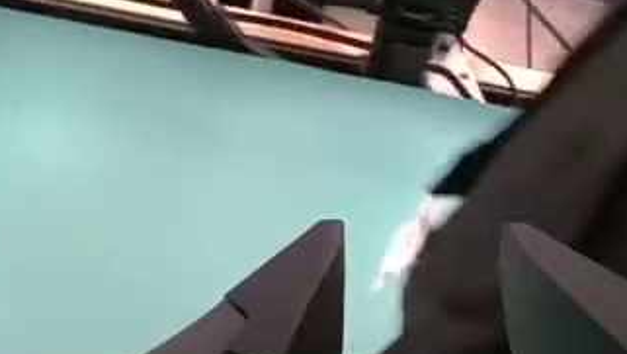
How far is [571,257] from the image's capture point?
3.38 inches

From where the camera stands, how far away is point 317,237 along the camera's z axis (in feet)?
0.314

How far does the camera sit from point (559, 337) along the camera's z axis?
7.9 cm

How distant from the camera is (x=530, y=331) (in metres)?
0.089
